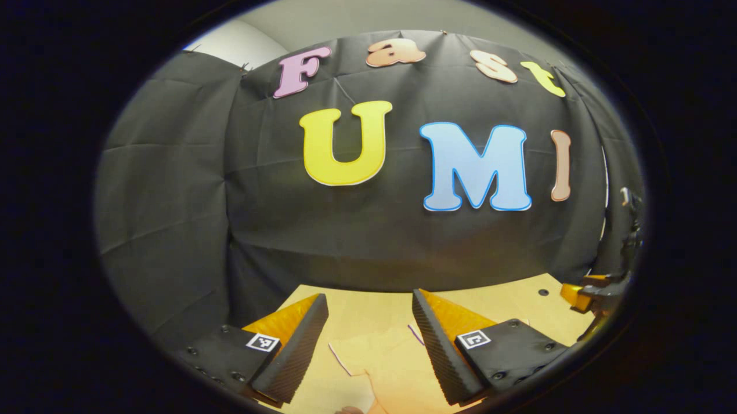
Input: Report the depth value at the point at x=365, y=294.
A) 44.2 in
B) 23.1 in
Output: B) 23.1 in
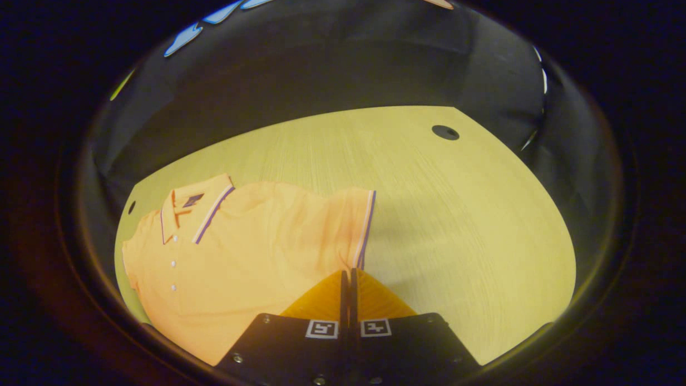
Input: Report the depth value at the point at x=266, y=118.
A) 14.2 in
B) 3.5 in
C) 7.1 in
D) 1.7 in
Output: A) 14.2 in
